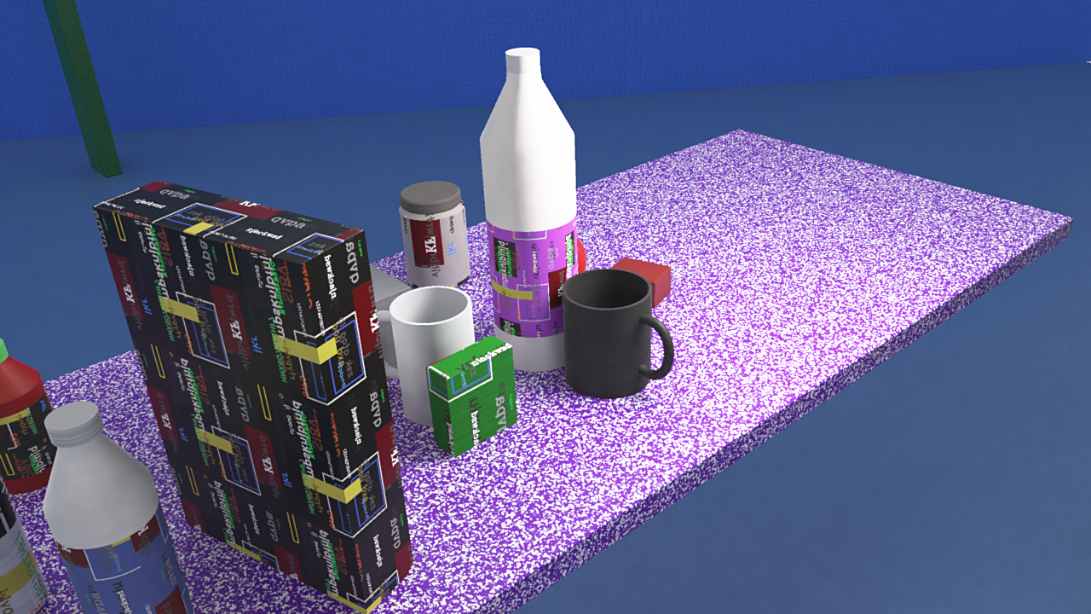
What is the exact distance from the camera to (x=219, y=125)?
4.110m

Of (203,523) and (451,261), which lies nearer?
(203,523)

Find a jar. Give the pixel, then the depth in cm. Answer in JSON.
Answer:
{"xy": [434, 234], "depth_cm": 105.2}

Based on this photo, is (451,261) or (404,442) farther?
(451,261)

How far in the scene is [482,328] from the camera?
1.015 meters

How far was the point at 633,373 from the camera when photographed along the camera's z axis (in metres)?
0.880

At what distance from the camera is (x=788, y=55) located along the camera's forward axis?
4.248 meters

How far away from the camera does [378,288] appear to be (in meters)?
0.910

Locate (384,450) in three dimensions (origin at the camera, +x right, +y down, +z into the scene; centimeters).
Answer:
(-11.0, 9.9, 63.3)

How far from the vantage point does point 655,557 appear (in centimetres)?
166.6

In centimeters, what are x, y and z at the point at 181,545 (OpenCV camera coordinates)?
(-28.9, 19.0, 73.3)

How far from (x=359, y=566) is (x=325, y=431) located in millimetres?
114

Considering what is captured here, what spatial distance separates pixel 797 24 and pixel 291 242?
4054 millimetres

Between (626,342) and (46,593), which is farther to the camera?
(626,342)

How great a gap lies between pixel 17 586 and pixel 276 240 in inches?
13.12

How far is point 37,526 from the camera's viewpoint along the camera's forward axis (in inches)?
29.91

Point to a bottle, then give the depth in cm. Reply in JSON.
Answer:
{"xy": [529, 214], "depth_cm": 85.1}

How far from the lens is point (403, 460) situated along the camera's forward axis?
0.816 meters

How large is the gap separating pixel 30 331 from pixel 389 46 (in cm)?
207.4
